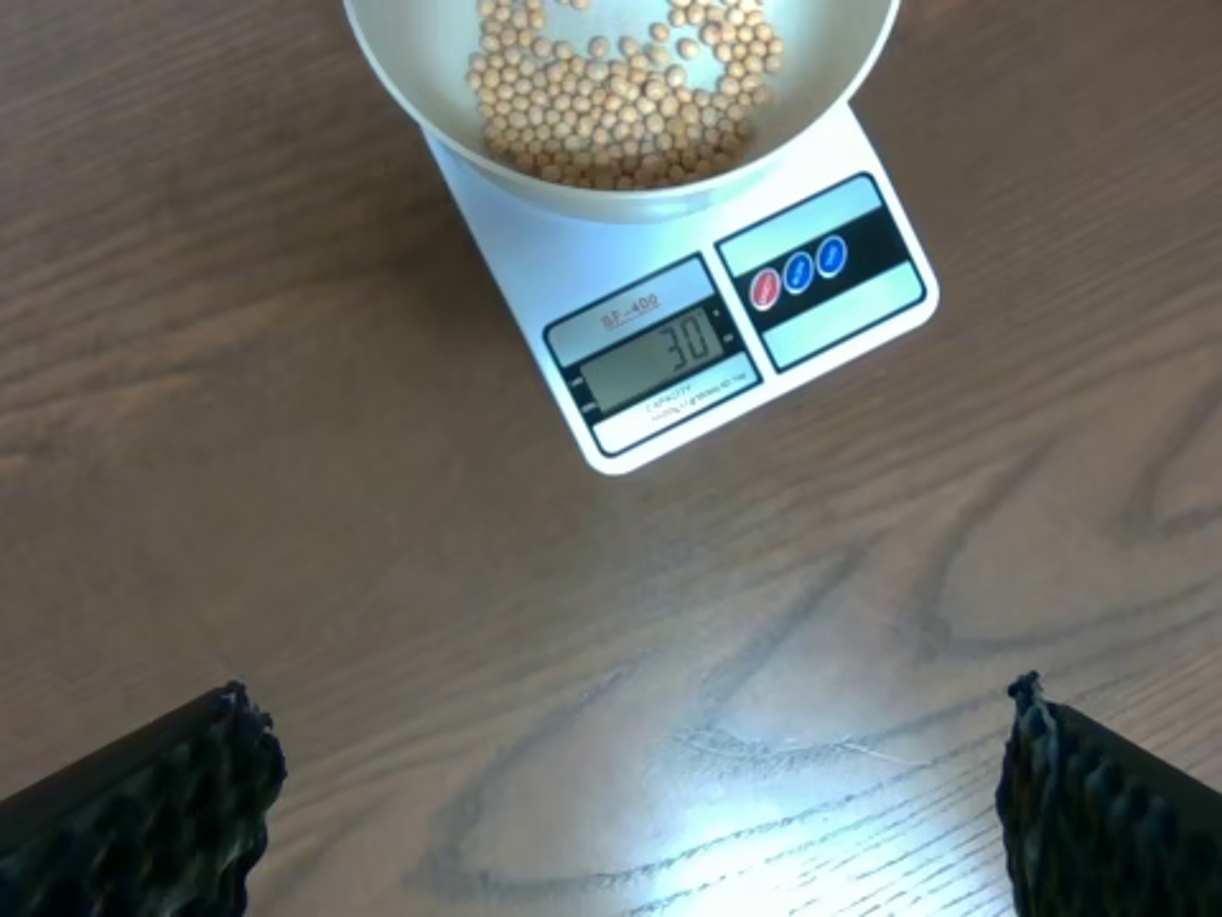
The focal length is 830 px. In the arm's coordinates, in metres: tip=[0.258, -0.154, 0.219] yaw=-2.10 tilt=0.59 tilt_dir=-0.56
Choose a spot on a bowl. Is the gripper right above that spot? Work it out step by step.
Bowl: pixel (413, 92)
Going straight down, the gripper lands at: (631, 622)
Offset right in the image ~ -0.067 m
Offset up in the image ~ 0.161 m
Image right, in the arm's axes = (cos(yaw), sin(yaw)) = (cos(-2.10), sin(-2.10)) = (-0.505, -0.863)
Image up, in the arm's axes = (-sin(yaw), cos(yaw)) = (0.863, -0.505)
Move = offset right * image right + offset up * image up = -0.067 * (-0.505, -0.863) + 0.161 * (0.863, -0.505) = (0.173, -0.023) m
Goal = tip + move = (0.258, -0.154) + (0.173, -0.023) = (0.431, -0.177) m
Distance to move = sqrt(0.173**2 + (-0.023)**2) = 0.175 m
Lined up (within 0.02 m)? 0.175 >= 0.02, so no
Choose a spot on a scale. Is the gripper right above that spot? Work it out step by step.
Scale: pixel (877, 281)
Going straight down, the gripper lands at: (631, 622)
Offset right in the image ~ 0.093 m
Offset up in the image ~ 0.131 m
Image right, in the arm's axes = (cos(yaw), sin(yaw)) = (cos(-2.10), sin(-2.10)) = (-0.505, -0.863)
Image up, in the arm's axes = (-sin(yaw), cos(yaw)) = (0.863, -0.505)
Move = offset right * image right + offset up * image up = 0.093 * (-0.505, -0.863) + 0.131 * (0.863, -0.505) = (0.066, -0.146) m
Goal = tip + move = (0.258, -0.154) + (0.066, -0.146) = (0.324, -0.300) m
Distance to move = sqrt(0.066**2 + (-0.146)**2) = 0.160 m
Lined up (within 0.02 m)? 0.160 >= 0.02, so no
